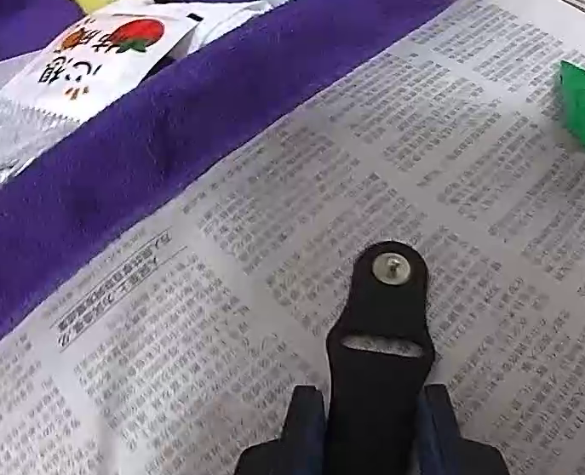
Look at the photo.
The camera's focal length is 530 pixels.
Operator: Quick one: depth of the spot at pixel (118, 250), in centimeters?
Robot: Its depth is about 15.9 cm.
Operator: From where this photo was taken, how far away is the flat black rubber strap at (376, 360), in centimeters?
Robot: Roughly 12.6 cm.
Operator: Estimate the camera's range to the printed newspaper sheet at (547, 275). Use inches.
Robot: The camera is 5.3 in from the printed newspaper sheet at (547, 275).
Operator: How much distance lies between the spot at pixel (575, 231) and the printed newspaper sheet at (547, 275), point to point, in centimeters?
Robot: Somewhere around 1.9 cm.
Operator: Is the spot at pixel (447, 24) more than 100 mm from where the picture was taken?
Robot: yep
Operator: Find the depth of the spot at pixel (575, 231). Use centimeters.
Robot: About 14.0 cm.
